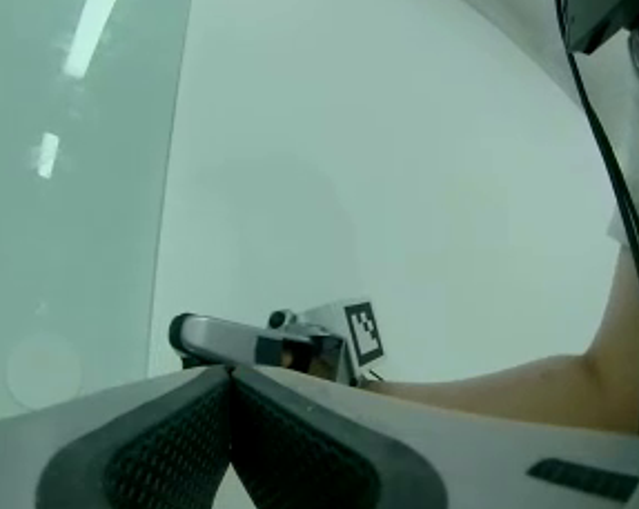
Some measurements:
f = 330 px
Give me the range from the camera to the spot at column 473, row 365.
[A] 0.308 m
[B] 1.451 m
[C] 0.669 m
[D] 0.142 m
C

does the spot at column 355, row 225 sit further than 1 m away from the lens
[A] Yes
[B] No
B

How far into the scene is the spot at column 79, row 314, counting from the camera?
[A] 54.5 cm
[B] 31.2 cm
B

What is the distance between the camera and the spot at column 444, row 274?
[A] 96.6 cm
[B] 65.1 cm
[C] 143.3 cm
B

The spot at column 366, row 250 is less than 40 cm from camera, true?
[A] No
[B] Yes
A

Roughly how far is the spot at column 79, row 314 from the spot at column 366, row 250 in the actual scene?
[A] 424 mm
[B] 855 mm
A

